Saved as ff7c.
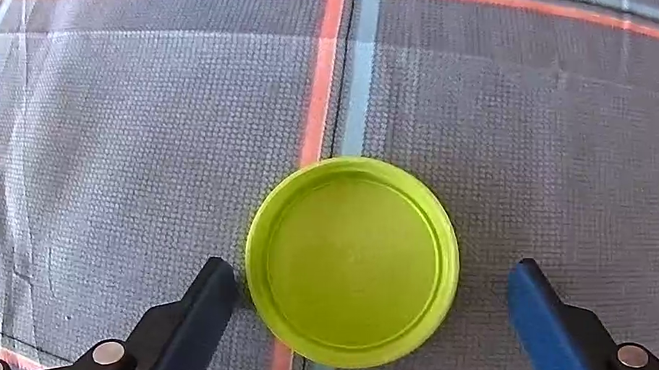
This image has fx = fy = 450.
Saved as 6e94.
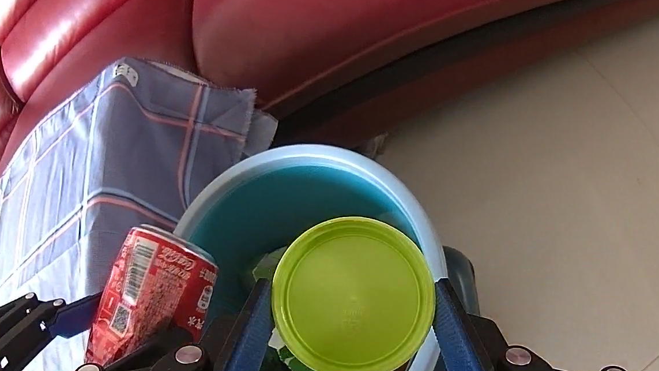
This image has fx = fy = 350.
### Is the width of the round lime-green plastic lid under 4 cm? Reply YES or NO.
NO

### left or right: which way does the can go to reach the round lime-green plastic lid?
right

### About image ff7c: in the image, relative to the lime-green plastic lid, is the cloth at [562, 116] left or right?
right

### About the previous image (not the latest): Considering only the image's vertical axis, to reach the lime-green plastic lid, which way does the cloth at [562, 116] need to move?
down

